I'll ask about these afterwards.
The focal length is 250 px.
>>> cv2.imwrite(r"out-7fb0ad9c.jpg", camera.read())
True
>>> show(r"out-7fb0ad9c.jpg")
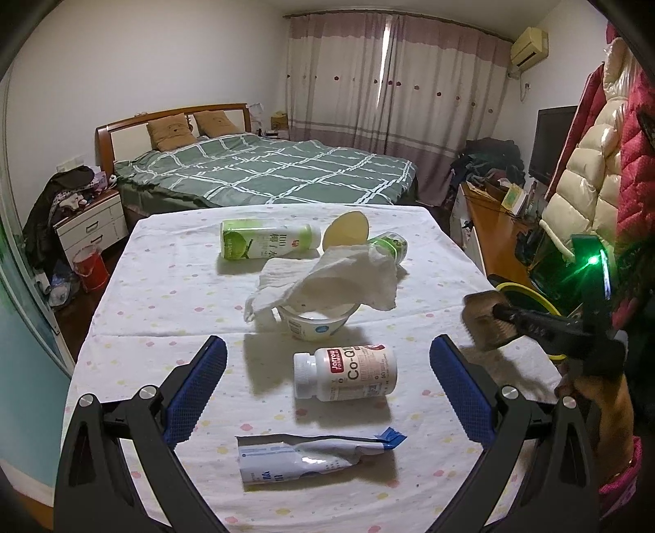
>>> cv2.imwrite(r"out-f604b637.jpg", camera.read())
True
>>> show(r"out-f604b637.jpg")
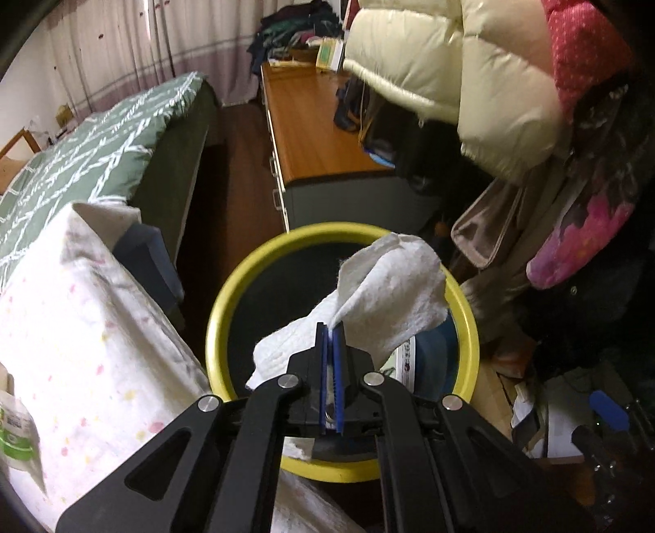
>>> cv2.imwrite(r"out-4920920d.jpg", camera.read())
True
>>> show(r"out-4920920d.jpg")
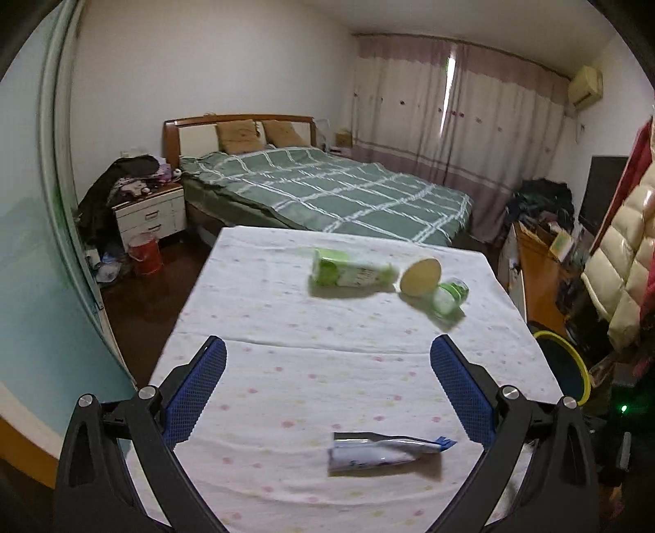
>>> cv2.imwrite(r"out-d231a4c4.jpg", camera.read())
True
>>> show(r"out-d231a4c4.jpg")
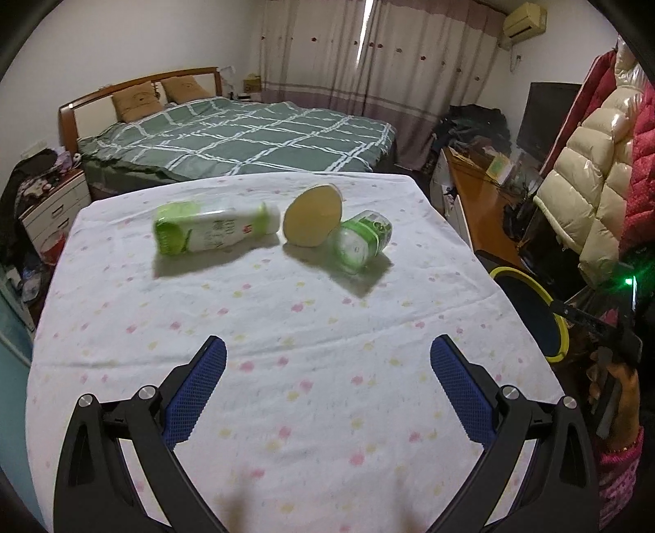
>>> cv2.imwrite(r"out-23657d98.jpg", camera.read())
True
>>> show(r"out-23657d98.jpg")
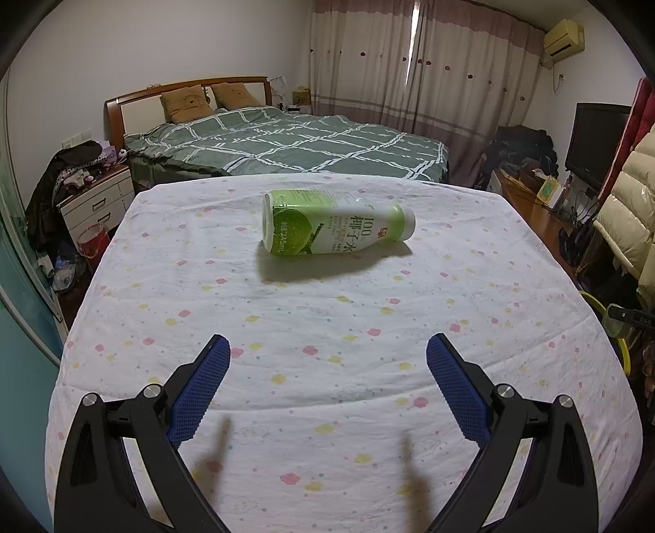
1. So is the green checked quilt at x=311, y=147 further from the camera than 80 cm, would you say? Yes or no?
Yes
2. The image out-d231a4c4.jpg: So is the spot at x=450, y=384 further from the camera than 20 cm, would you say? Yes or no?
No
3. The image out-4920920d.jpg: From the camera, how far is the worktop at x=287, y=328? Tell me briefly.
33.8 cm from the camera.
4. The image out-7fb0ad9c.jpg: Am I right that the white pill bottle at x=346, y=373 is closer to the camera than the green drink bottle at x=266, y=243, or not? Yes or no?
Yes
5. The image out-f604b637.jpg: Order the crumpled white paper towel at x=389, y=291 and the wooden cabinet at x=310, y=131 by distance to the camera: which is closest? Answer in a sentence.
The crumpled white paper towel is closer to the camera.
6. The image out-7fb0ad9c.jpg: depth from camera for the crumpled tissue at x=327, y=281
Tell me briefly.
22.1 cm or so.
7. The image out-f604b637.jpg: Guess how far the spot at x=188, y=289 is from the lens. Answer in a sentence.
Its depth is about 102.7 cm.
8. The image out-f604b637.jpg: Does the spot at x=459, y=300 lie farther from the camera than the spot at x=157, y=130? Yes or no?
No
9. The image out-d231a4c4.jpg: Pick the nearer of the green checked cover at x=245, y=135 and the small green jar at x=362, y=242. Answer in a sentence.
The small green jar is the nearer one.
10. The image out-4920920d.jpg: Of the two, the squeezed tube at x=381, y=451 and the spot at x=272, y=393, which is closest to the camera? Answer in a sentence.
I'd say the squeezed tube at x=381, y=451.
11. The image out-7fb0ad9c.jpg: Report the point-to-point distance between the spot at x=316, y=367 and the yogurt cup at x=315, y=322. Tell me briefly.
4.5 cm
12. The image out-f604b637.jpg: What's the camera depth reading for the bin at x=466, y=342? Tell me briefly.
Depth: 19.0 cm.
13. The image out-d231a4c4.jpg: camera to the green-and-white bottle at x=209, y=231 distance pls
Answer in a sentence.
I'd say 24.9 cm.
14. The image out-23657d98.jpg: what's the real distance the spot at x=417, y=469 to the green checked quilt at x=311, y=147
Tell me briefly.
Estimated: 132.3 cm.
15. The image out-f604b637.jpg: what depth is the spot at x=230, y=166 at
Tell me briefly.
Approximately 155.2 cm.
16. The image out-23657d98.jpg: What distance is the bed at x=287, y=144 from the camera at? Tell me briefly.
Estimated at 123.8 cm.
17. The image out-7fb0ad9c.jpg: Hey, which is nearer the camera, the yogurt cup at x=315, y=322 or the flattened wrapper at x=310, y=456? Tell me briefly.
The flattened wrapper, it seems.
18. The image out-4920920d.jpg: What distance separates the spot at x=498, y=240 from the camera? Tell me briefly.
251.6 cm from the camera.
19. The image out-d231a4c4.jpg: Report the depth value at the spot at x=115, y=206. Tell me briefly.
About 28.8 cm from the camera.
